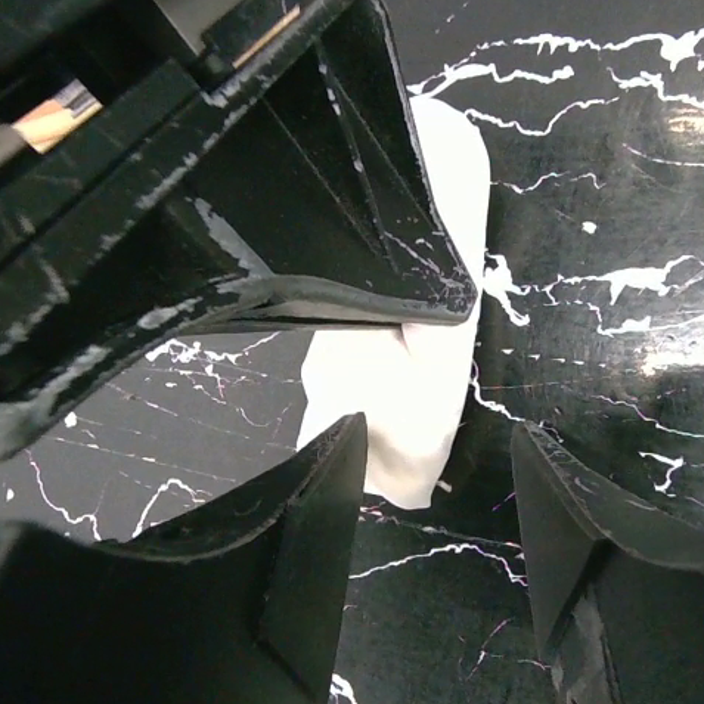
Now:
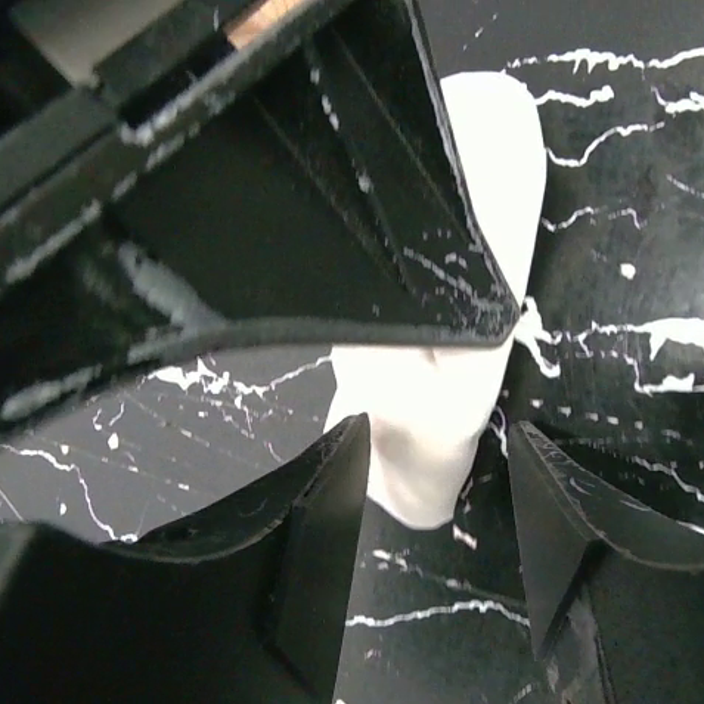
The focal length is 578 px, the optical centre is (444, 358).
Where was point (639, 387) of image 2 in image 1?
[602, 331]
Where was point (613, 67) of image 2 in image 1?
[572, 49]
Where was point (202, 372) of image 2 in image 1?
[171, 343]
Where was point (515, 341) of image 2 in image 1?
[486, 297]
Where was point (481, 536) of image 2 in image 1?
[456, 481]
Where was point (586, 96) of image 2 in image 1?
[549, 75]
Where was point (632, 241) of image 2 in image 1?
[592, 201]
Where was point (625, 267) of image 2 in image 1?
[586, 224]
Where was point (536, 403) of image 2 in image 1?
[507, 351]
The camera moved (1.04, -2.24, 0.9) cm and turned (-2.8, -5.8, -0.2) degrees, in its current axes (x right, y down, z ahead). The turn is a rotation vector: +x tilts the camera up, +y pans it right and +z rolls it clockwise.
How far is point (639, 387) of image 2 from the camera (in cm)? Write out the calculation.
In image 1: (602, 331)
Lens distortion: small
With the camera's turn undone = (602, 331) rotated by (2.8, 5.8, 0.2) degrees = (668, 302)
Shift in y = 302 - 387 = -85 px
Pixels from centre = 302 - 358 = -56 px
Depth = (focal length × move down - pixels from centre × move ahead) / shift = (578 × (-2.24) - (-56) × 0.9) / (-85) = (-1294.72 - (-50.4)) / (-85) = -1244.32 / (-85) = 14.6 cm
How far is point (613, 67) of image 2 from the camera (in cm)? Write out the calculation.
In image 1: (572, 49)
Lens distortion: small
With the camera's turn undone = (572, 49) rotated by (2.8, 5.8, 0.2) degrees = (641, 3)
Shift in y = 3 - 67 = -64 px
Pixels from centre = 3 - 358 = -355 px
Depth = (focal length × move down - pixels from centre × move ahead) / shift = (578 × (-2.24) - (-355) × 0.9) / (-64) = (-1294.72 - (-319.5)) / (-64) = -975.22 / (-64) = 15.2 cm
